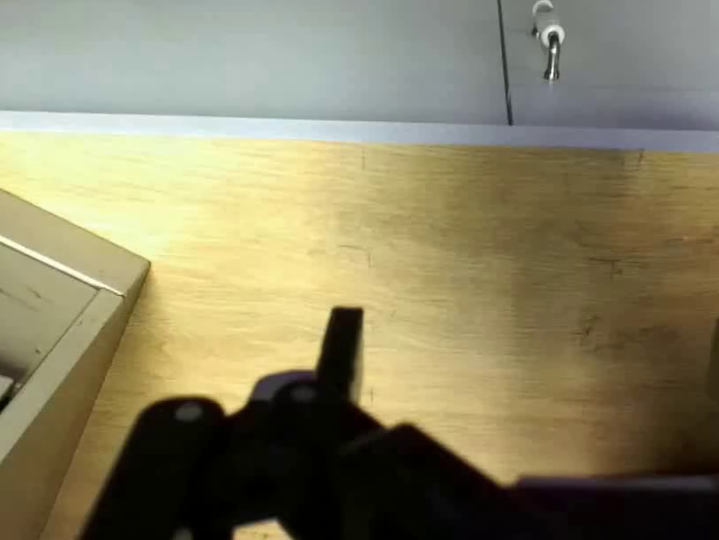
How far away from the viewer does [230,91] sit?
0.383 m

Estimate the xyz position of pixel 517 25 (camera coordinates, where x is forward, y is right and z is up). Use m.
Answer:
(0.398, 0.097, 0.150)

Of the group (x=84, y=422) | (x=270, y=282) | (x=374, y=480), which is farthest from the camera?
(x=84, y=422)

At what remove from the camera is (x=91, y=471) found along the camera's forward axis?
0.554 metres

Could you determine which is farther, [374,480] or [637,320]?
[637,320]

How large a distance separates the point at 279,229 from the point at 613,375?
0.238 meters

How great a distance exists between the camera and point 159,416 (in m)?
0.114

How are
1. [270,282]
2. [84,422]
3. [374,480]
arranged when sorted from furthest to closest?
[84,422] > [270,282] > [374,480]

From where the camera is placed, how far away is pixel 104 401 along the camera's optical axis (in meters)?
0.499

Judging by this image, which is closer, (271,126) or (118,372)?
(271,126)

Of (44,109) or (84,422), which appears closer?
(44,109)

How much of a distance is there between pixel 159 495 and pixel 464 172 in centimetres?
29.2

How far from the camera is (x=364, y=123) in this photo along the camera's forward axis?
35.9 cm

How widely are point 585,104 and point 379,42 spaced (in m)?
0.128

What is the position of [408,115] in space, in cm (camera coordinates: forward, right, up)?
(36.4, 2.8, 8.6)

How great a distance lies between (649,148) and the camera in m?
0.338

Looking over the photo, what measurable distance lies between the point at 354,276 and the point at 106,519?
12.62 inches

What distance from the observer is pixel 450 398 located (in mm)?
454

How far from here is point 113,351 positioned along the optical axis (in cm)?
45.7

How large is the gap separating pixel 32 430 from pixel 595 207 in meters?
0.315

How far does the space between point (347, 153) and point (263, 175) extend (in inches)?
2.02

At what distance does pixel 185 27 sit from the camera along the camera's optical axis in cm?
41.7

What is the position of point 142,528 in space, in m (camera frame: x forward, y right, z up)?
(0.089, -0.029, -0.035)
